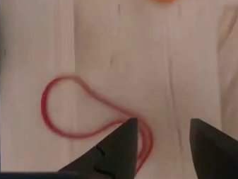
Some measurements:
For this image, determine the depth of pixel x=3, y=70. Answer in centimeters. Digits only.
16.5

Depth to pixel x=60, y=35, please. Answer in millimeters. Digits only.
156

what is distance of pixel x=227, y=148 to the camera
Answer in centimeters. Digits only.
7.0

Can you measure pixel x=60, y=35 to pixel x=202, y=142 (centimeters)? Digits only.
11.5

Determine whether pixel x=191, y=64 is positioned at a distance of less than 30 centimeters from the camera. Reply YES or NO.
YES

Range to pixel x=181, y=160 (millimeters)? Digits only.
137

